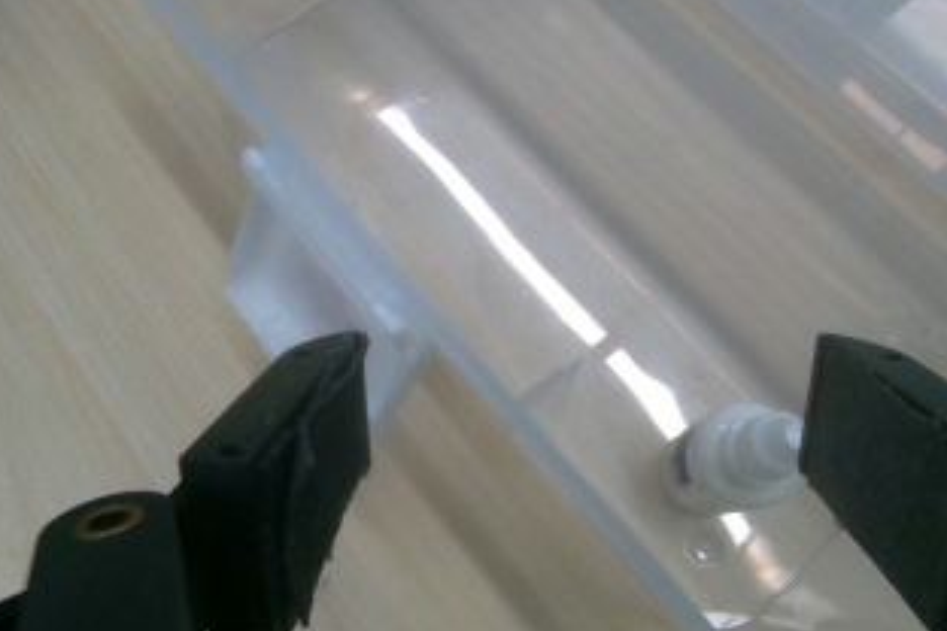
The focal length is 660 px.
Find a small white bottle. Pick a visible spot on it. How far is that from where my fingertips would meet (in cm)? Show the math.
Where the fingertips would meet: at (575, 378), depth ≈ 11.2 cm
Small white bottle: at (733, 456), depth ≈ 18.5 cm
Ahead = object depth - fingertip depth = 18.5 - 11.2 = 7.3 cm
Right of the fingertips ≈ 5.0 cm
Down from the fingertips ≈ 2.8 cm
Total distance = √(ahead² + right² + down²) = √(7.3² + 5.0² + 2.8²) = 9.3 cm
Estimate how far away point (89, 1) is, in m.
0.29
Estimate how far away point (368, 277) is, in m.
0.15
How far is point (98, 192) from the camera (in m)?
0.26
